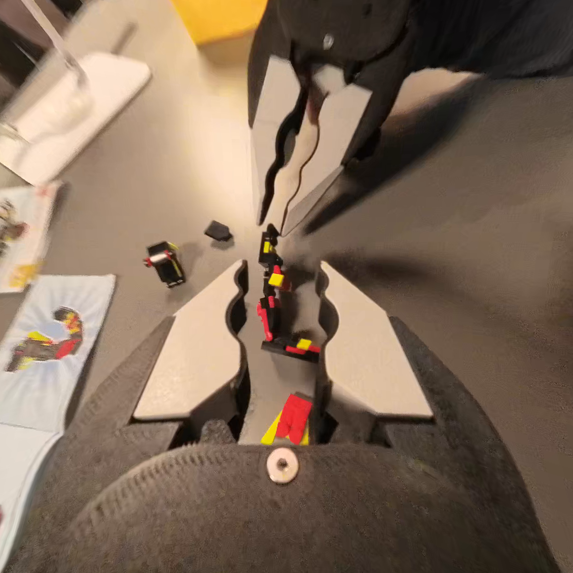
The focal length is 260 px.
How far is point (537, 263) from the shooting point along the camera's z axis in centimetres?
17.1

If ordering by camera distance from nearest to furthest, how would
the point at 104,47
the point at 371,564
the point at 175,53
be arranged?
1. the point at 371,564
2. the point at 175,53
3. the point at 104,47

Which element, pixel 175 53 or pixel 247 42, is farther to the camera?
pixel 175 53

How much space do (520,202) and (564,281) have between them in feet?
0.205

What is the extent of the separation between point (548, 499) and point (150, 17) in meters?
0.721

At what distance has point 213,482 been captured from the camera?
47 millimetres

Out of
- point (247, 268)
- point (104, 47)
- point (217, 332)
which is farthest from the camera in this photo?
point (104, 47)

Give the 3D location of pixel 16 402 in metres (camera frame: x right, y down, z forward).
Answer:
(-0.227, 0.098, 0.213)

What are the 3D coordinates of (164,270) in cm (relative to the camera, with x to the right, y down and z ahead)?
(-10.2, -1.2, 21.4)

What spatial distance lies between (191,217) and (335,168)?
0.152 metres

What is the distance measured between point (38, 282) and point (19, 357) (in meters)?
0.077

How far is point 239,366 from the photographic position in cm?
7.4

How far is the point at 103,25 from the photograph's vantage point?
18.16 inches

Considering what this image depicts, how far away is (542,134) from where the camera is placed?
203 mm

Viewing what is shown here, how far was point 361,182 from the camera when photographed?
224 mm

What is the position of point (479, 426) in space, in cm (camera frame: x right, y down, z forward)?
(4.5, 3.3, 6.0)

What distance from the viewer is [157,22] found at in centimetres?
41.8

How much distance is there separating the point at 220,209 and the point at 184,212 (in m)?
0.038

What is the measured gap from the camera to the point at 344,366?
0.246ft

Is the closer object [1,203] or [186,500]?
[186,500]

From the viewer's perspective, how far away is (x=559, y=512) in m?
0.128

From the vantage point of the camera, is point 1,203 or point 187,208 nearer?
point 187,208

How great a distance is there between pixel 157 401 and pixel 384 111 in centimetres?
18.1
